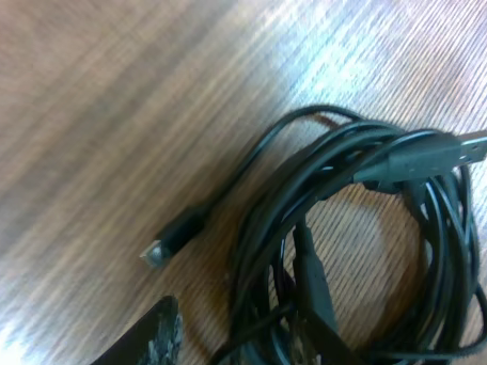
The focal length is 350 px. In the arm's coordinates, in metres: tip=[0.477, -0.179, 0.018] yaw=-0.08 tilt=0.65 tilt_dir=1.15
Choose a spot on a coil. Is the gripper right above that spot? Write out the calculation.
Coil: pixel (365, 246)
Spot straight below the gripper: (214, 299)
Gap right in the image ≈ 0.065 m
Gap up in the image ≈ 0.019 m
Image right, in the arm's axes = (cos(yaw), sin(yaw)) = (cos(-0.08), sin(-0.08)) = (0.997, -0.080)
Image up, in the arm's axes = (-sin(yaw), cos(yaw)) = (0.080, 0.997)
Move = gap right × image right + gap up × image up = 0.065 × (0.997, -0.080) + 0.019 × (0.080, 0.997) = (0.066, 0.014) m
Goal = tip + move = (0.477, -0.179) + (0.066, 0.014) = (0.543, -0.165) m
Length of the move = √(0.066² + 0.014²) = 0.067 m
Lined up (within 0.02 m)? 0.067 ≥ 0.02, so no
